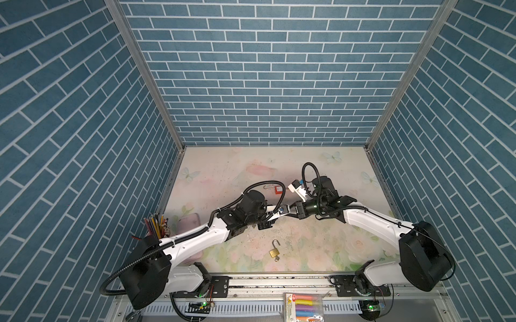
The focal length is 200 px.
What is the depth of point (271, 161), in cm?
116.7
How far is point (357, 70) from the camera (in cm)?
91.3
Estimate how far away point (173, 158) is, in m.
1.197
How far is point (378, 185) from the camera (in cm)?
106.7
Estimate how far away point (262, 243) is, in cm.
85.8
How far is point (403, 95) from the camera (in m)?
0.974
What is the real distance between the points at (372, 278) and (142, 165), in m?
0.992
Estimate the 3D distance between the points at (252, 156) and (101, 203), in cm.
73.5
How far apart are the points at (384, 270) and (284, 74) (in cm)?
84.4
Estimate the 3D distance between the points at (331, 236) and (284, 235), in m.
0.211
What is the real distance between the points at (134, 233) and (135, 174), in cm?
24.6
